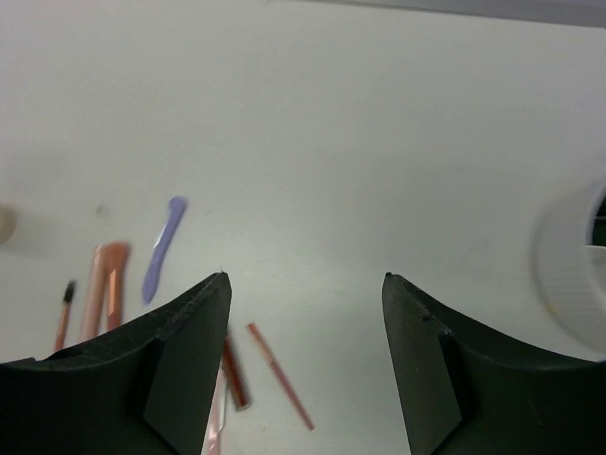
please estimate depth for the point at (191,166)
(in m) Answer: 0.389 m
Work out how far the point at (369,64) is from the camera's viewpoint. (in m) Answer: 0.393 m
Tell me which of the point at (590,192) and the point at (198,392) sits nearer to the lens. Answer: the point at (198,392)
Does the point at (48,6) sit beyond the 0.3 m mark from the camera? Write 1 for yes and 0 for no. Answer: 1
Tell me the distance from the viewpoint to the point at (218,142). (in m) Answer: 0.391 m
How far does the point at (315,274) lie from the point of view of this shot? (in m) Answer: 0.361 m
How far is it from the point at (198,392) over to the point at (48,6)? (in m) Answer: 0.509 m
